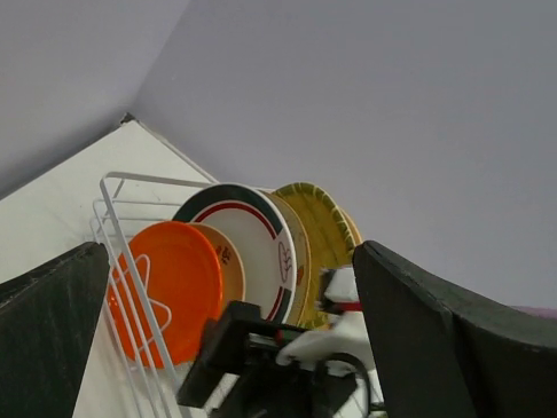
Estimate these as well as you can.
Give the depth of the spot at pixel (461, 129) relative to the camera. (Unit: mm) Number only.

694

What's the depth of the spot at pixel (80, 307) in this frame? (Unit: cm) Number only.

12.4

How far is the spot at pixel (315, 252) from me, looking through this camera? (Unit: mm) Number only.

537

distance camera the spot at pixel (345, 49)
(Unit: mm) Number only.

672

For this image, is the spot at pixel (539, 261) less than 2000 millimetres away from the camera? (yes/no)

yes

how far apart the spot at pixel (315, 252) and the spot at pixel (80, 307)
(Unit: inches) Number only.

16.8

